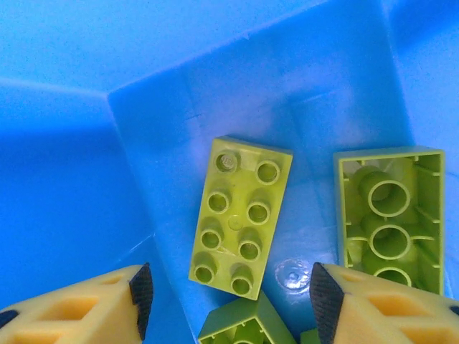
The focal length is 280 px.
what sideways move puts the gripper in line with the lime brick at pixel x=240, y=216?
0.004 m right
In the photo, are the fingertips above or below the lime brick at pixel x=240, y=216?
below
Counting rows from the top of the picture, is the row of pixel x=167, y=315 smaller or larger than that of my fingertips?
larger
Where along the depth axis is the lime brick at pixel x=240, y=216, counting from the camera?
0.111 m
